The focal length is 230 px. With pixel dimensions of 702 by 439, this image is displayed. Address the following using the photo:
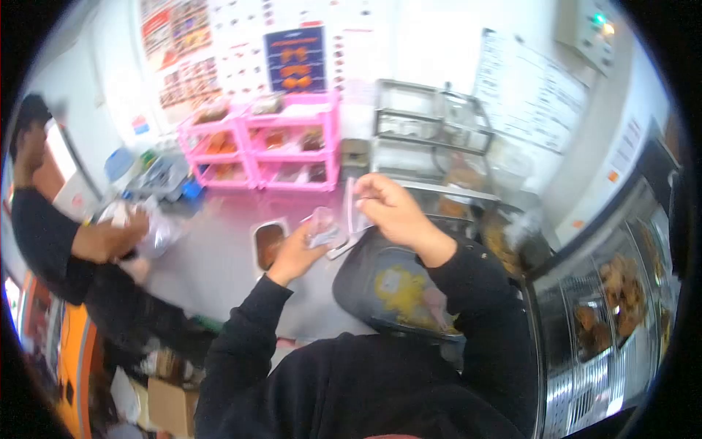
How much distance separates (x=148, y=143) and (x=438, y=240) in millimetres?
1567

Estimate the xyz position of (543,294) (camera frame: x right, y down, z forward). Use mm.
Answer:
(530, 188, 398)

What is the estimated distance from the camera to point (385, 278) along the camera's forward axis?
1.787 ft

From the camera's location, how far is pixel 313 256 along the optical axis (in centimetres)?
38.2

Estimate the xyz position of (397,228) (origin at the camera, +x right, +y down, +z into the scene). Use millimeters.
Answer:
(62, 6, 258)

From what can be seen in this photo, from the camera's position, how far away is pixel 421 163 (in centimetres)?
84.3

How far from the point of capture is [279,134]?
0.801 metres

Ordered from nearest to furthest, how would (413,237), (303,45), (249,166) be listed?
(413,237), (303,45), (249,166)

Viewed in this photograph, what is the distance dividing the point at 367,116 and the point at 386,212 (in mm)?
591

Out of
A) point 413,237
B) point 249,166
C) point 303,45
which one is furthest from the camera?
point 249,166

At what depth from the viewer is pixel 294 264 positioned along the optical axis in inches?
14.46

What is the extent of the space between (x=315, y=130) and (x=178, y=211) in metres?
0.756

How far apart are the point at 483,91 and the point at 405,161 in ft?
1.403

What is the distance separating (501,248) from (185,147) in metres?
1.264

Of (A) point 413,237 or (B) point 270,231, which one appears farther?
(B) point 270,231

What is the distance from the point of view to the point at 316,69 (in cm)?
63.8

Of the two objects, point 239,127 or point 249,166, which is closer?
point 239,127

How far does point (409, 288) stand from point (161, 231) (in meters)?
0.783

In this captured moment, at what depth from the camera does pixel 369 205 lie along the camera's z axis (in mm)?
262

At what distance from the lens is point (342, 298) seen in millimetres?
572

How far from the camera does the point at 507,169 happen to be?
22.79 inches

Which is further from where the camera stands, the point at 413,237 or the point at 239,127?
the point at 239,127

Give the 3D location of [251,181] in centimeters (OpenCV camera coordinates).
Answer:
(-35.9, -16.1, 80.9)
